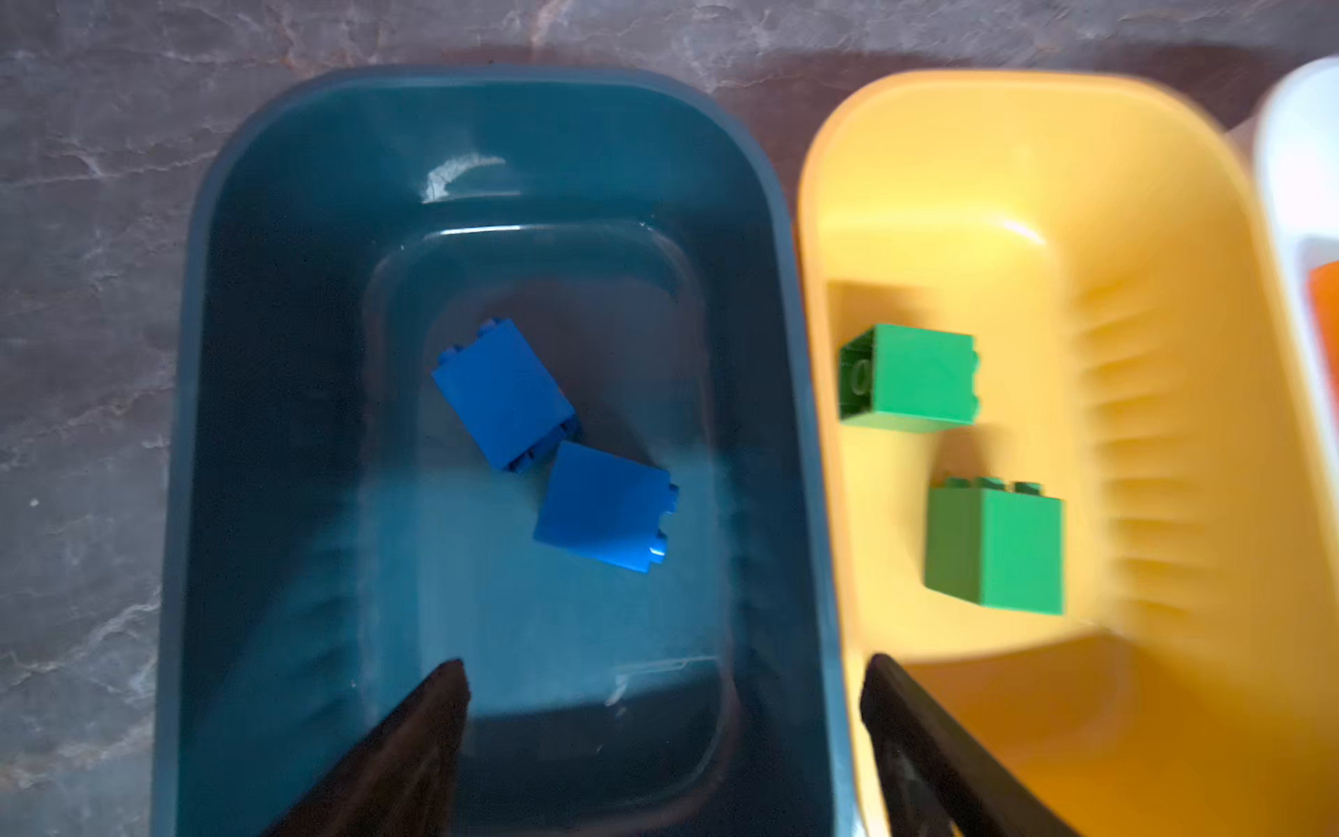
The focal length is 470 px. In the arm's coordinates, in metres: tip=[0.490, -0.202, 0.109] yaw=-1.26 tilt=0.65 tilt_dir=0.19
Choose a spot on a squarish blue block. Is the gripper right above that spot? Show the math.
Squarish blue block: at (513, 408)
Going straight down, the gripper lands at: (639, 600)
Gap right in the picture ≈ -0.043 m
Gap up in the picture ≈ 0.063 m
Picture right, in the arm's axes = (cos(yaw), sin(yaw)) = (cos(-1.26), sin(-1.26)) = (0.306, -0.952)
Picture up, in the arm's axes = (-sin(yaw), cos(yaw)) = (0.952, 0.306)
Move = gap right × picture right + gap up × picture up = -0.043 × (0.306, -0.952) + 0.063 × (0.952, 0.306) = (0.047, 0.060) m
Goal = tip + move = (0.490, -0.202) + (0.047, 0.060) = (0.537, -0.142) m
Length of the move = √(0.047² + 0.060²) = 0.076 m
Lined up (within 0.02 m)? 0.076 ≥ 0.02, so no
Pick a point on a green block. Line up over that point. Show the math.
Green block: at (992, 530)
Going straight down, the gripper lands at: (639, 600)
Gap right in the picture ≈ 0.124 m
Gap up in the picture ≈ 0.024 m
Picture right, in the arm's axes = (cos(yaw), sin(yaw)) = (cos(-1.26), sin(-1.26)) = (0.306, -0.952)
Picture up, in the arm's axes = (-sin(yaw), cos(yaw)) = (0.952, 0.306)
Move = gap right × picture right + gap up × picture up = 0.124 × (0.306, -0.952) + 0.024 × (0.952, 0.306) = (0.061, -0.111) m
Goal = tip + move = (0.490, -0.202) + (0.061, -0.111) = (0.551, -0.313) m
Length of the move = √(0.061² + (-0.111)²) = 0.127 m
Lined up already (within 0.02 m)? 0.127 ≥ 0.02, so no
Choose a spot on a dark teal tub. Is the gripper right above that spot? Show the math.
Dark teal tub: at (415, 201)
Going straight down, the gripper lands at: (639, 600)
Gap right in the picture ≈ -0.084 m
Gap up in the picture ≈ 0.136 m
Picture right, in the arm's axes = (cos(yaw), sin(yaw)) = (cos(-1.26), sin(-1.26)) = (0.306, -0.952)
Picture up, in the arm's axes = (-sin(yaw), cos(yaw)) = (0.952, 0.306)
Move = gap right × picture right + gap up × picture up = -0.084 × (0.306, -0.952) + 0.136 × (0.952, 0.306) = (0.104, 0.122) m
Goal = tip + move = (0.490, -0.202) + (0.104, 0.122) = (0.594, -0.080) m
Length of the move = √(0.104² + 0.122²) = 0.160 m
Lined up (within 0.02 m)? 0.160 ≥ 0.02, so no
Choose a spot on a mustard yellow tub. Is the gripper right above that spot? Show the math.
Mustard yellow tub: at (1029, 210)
Going straight down, the gripper lands at: (639, 600)
Gap right in the picture ≈ 0.172 m
Gap up in the picture ≈ 0.153 m
Picture right, in the arm's axes = (cos(yaw), sin(yaw)) = (cos(-1.26), sin(-1.26)) = (0.306, -0.952)
Picture up, in the arm's axes = (-sin(yaw), cos(yaw)) = (0.952, 0.306)
Move = gap right × picture right + gap up × picture up = 0.172 × (0.306, -0.952) + 0.153 × (0.952, 0.306) = (0.198, -0.117) m
Goal = tip + move = (0.490, -0.202) + (0.198, -0.117) = (0.688, -0.319) m
Length of the move = √(0.198² + (-0.117)²) = 0.230 m
Lined up (within 0.02 m)? 0.230 ≥ 0.02, so no
